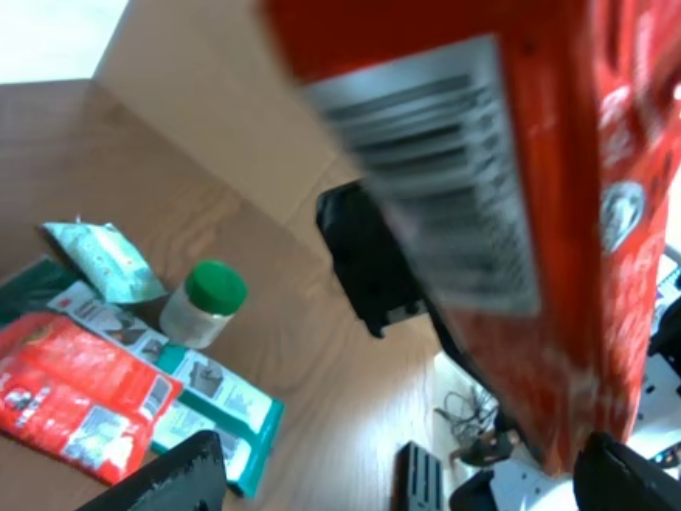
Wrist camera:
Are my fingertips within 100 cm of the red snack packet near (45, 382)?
yep
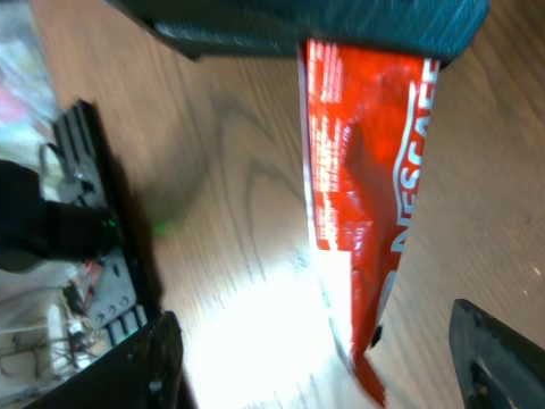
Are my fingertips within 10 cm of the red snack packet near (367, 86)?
yep
